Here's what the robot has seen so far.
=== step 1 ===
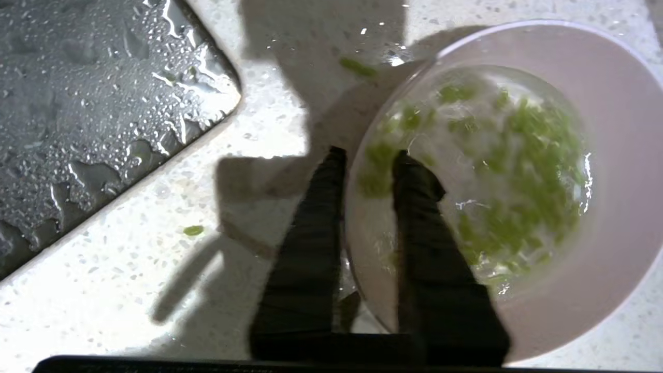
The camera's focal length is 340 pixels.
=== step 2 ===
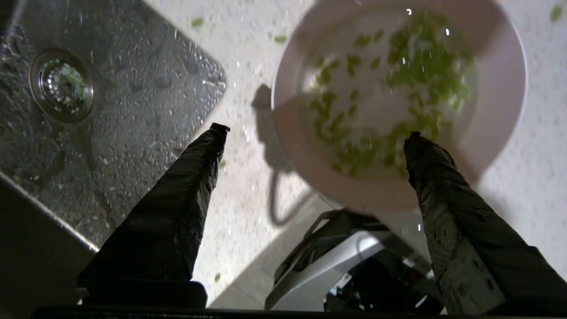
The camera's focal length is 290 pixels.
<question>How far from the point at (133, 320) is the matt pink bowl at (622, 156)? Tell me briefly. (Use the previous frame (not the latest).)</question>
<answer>It's about 0.249 m.</answer>
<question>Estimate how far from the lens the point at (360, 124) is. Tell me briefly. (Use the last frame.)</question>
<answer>Roughly 0.185 m.</answer>
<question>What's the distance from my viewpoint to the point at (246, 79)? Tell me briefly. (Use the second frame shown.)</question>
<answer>Depth: 0.192 m.</answer>
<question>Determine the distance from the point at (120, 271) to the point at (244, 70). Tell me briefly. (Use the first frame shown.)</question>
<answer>Approximately 0.114 m.</answer>
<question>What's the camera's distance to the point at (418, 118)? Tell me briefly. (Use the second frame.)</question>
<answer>It's 0.176 m away.</answer>
